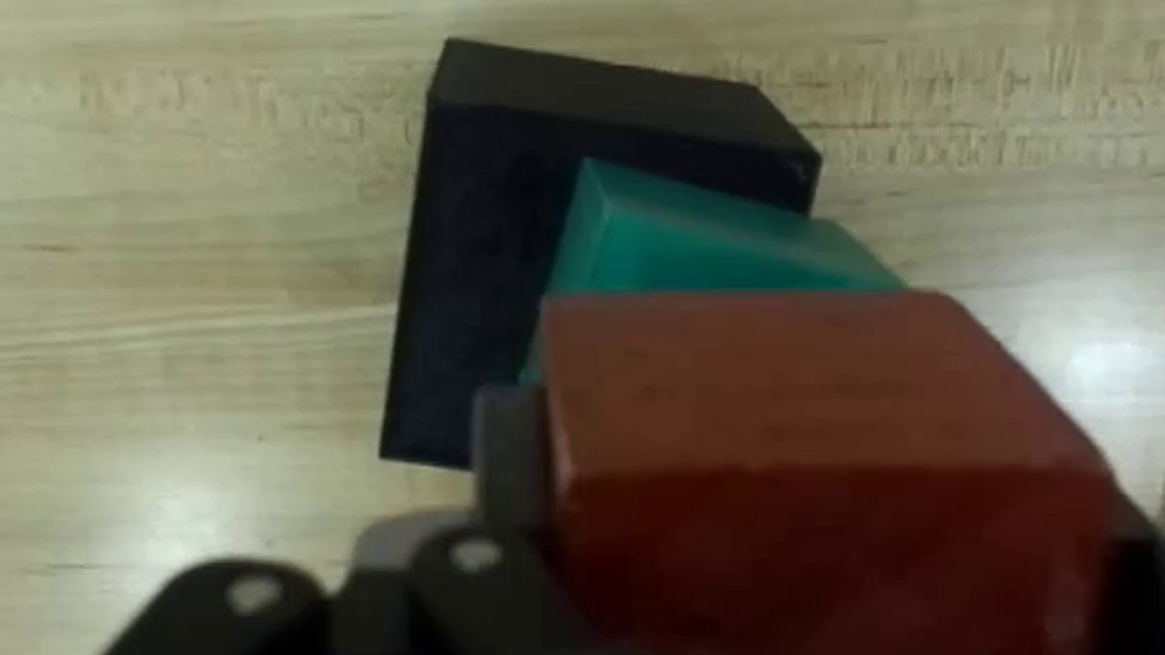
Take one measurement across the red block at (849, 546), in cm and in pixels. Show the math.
True span ≈ 5.2 cm
Opposite edges: (550, 546), (1112, 546)
Apparent span = 1112 − 550 = 562 px
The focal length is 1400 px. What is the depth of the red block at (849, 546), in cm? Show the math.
Depth = focal length × true span ÷ apparent span = 1400 × 5.2 ÷ 562 = 13.0 cm
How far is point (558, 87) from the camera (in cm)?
25.2
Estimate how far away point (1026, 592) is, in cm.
13.1
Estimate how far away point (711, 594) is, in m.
0.131
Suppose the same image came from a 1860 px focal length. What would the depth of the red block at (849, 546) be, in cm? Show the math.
Depth = focal length × true span ÷ apparent span = 1860 × 5.2 ÷ 562 = 17.2 cm
